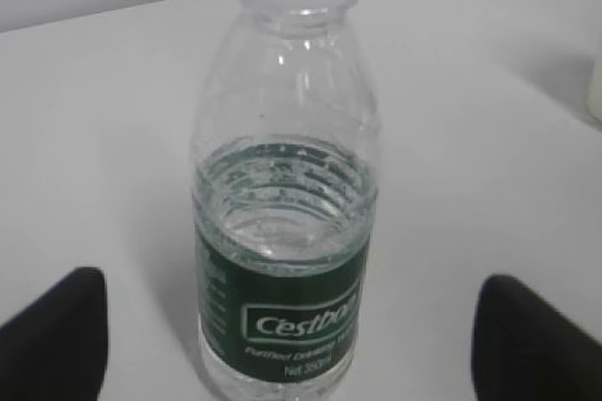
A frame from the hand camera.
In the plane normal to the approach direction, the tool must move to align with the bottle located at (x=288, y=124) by 0.1 inches left and 0.4 inches up.
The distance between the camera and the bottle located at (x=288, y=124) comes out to 7.0 inches.
